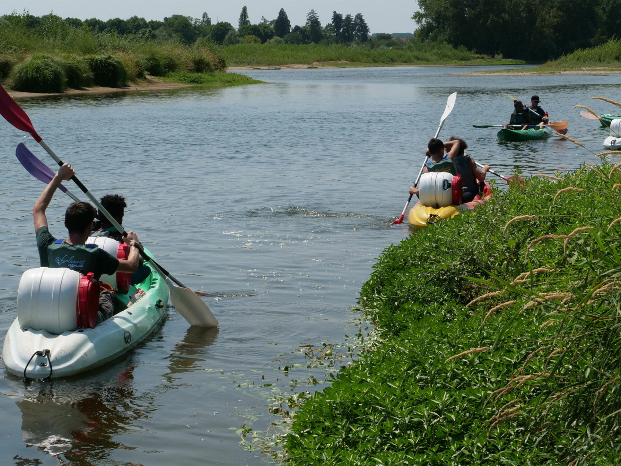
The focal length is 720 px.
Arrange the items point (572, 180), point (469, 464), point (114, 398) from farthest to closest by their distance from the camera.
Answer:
point (572, 180) > point (114, 398) > point (469, 464)

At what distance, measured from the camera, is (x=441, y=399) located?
13.0 feet

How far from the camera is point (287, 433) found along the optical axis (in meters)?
4.26

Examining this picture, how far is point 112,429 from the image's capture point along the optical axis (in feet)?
16.8

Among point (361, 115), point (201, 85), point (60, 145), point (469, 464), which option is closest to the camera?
point (469, 464)

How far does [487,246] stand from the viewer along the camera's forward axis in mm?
6691

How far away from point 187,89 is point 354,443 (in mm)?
46862

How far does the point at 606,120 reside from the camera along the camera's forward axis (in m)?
17.3

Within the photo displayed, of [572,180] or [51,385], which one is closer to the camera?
[51,385]

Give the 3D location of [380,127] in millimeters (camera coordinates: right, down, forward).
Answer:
(2575, -3873, 26391)

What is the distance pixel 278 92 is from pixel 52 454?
44.1m

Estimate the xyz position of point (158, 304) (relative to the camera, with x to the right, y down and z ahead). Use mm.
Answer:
(-1560, 740, 7427)

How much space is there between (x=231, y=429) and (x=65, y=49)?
4740 cm

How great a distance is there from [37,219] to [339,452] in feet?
13.0

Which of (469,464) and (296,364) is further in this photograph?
(296,364)

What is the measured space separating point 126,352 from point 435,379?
3366 mm

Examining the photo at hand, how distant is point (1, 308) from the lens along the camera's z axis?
7802 mm

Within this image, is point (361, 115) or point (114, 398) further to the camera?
point (361, 115)

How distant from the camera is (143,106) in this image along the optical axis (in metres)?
35.1

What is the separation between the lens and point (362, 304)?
742 centimetres

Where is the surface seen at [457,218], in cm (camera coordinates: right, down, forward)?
(168, -17, 816)

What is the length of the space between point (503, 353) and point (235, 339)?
3.28m

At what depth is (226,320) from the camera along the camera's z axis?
7.47 metres
